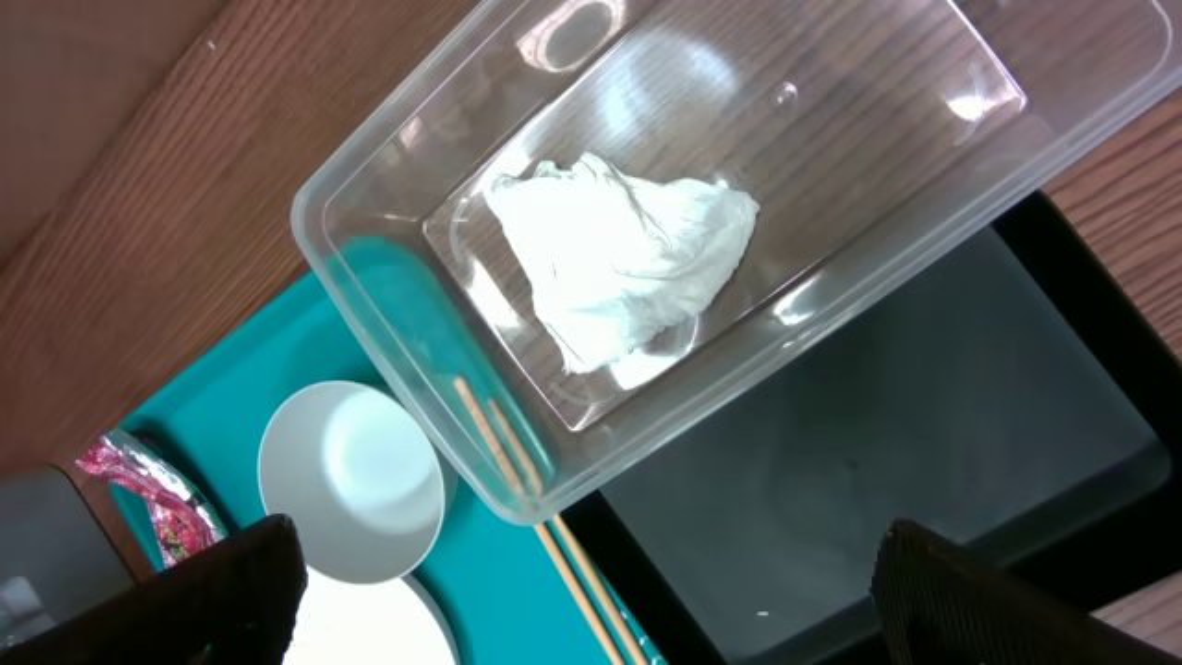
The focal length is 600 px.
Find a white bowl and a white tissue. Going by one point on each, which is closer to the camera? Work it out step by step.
White bowl: pixel (351, 470), depth ≈ 38.7 cm
White tissue: pixel (630, 242), depth ≈ 30.7 cm
Compare the depths: 30.7 < 38.7
Closer: white tissue
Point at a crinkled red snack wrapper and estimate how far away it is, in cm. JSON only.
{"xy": [117, 460], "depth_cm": 39.2}
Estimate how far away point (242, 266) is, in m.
0.400
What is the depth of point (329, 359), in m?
0.387
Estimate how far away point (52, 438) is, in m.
0.457
